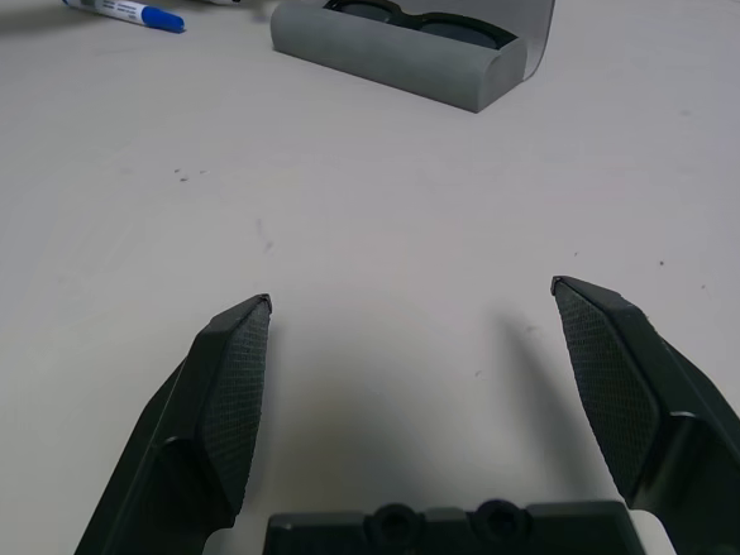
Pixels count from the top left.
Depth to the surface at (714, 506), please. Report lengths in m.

0.071

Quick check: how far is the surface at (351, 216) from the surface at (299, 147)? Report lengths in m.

0.061

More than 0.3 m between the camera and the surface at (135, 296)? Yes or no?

No.

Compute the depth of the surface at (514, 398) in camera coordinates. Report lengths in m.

0.149

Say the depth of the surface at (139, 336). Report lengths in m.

0.171

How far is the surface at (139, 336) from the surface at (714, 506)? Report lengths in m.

0.163

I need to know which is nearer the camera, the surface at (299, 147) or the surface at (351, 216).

surface at (351, 216)

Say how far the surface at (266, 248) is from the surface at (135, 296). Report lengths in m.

0.051

